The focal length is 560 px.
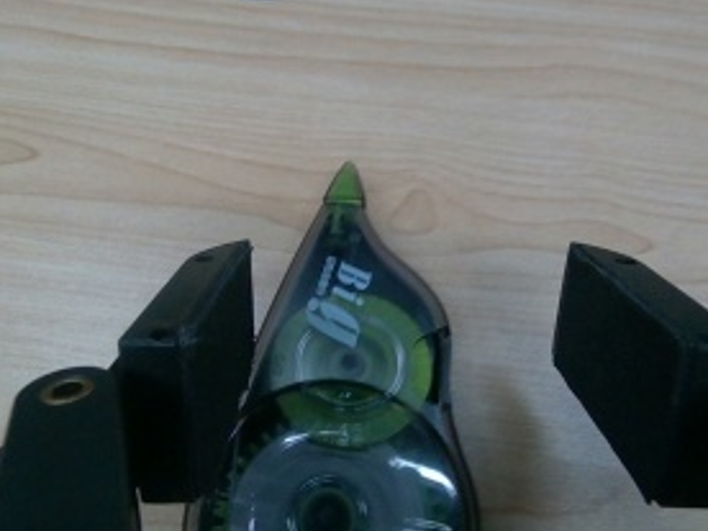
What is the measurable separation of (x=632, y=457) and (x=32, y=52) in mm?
196

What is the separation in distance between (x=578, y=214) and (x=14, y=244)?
14.2 centimetres

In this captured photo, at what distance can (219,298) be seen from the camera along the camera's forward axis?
79 mm

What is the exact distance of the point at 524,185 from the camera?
14.7cm

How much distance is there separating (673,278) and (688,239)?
1.3 cm

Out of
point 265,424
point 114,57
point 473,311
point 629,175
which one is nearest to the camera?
point 265,424

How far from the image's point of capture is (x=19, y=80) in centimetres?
16.8

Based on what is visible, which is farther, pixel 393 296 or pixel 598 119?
pixel 598 119

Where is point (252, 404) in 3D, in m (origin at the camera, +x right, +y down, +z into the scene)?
(-0.019, 0.026, 0.104)

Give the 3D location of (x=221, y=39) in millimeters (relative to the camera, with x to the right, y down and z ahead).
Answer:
(-42, -73, 177)

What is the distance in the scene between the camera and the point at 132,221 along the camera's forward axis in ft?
0.462

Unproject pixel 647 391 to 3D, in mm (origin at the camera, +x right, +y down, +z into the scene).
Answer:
(39, 17, 74)

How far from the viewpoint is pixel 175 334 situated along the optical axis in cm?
6.8

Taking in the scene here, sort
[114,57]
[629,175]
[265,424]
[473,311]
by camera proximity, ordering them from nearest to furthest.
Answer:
[265,424]
[473,311]
[629,175]
[114,57]

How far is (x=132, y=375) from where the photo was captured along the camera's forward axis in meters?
0.068

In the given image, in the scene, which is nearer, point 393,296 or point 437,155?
point 393,296

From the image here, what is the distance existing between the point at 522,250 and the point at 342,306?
0.052 meters

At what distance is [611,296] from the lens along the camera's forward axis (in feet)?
0.271

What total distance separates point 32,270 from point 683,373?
0.445 ft

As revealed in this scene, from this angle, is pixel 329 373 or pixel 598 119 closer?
pixel 329 373

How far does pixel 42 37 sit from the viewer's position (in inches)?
7.04

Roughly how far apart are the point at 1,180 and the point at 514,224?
136 millimetres

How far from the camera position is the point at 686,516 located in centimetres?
10.6
